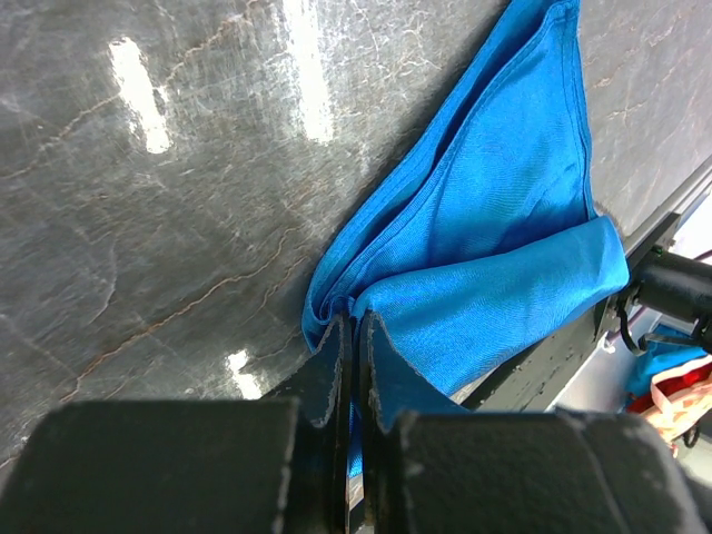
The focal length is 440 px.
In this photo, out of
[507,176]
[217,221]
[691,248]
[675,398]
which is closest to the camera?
[217,221]

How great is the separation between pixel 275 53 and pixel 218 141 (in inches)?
0.99

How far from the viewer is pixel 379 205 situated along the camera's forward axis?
14.7 centimetres

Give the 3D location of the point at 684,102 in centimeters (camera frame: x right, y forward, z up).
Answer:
(27.6, 36.9, 14.2)

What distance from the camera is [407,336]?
168 mm

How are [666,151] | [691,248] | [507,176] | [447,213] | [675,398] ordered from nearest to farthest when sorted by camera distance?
[447,213] → [507,176] → [666,151] → [691,248] → [675,398]

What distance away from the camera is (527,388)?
0.355 metres

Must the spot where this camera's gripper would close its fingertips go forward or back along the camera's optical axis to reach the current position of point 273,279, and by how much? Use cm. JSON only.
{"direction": "back", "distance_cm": 2.0}

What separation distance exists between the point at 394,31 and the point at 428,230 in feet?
0.242

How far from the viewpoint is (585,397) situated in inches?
21.65

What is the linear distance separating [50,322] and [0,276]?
0.014 metres

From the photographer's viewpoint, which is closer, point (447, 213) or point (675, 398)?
point (447, 213)

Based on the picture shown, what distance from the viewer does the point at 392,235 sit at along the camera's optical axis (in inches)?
6.18

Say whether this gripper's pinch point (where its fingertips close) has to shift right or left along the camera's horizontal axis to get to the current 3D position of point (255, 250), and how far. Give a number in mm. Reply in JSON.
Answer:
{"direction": "left", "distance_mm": 28}

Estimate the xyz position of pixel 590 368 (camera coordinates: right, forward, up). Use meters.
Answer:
(0.263, 0.499, -0.115)

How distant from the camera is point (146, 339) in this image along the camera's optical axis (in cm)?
10.8

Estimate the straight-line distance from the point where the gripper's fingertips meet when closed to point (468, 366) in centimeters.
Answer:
7.0

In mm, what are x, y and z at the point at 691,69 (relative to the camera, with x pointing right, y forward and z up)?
(263, 345, 159)

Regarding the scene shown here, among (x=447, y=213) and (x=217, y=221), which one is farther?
(x=447, y=213)

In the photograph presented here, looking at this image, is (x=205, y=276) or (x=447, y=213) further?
(x=447, y=213)

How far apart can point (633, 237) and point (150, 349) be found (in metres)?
0.450

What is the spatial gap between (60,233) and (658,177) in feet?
1.532

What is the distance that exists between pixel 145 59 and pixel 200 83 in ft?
0.039

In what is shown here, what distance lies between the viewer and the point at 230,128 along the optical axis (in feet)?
0.338

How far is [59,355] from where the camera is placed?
95 mm

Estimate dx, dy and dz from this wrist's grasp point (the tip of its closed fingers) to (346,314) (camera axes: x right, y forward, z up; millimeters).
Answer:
(-3, -5, 4)

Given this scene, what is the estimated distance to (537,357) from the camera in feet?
1.121
